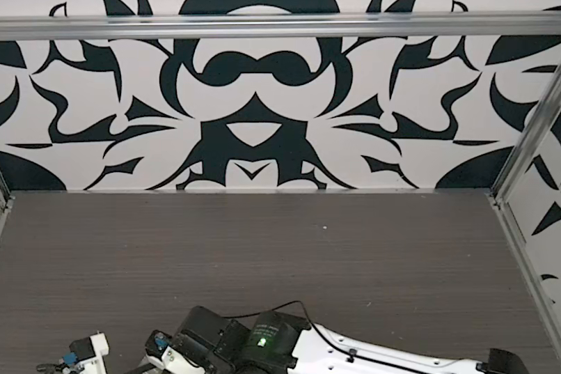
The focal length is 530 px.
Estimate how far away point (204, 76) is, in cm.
103.9
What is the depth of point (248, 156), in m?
1.195
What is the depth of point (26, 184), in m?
1.252
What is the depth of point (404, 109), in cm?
111.0
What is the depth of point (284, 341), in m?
0.556
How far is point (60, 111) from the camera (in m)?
1.103
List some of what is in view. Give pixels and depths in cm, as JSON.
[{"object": "aluminium frame rail", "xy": [96, 22], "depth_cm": 95.1}]
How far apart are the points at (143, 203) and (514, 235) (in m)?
0.860
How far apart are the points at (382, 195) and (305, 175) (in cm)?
18.8
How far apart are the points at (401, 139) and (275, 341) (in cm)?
78.1
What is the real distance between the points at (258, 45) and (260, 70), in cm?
4.9
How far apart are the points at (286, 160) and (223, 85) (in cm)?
25.0
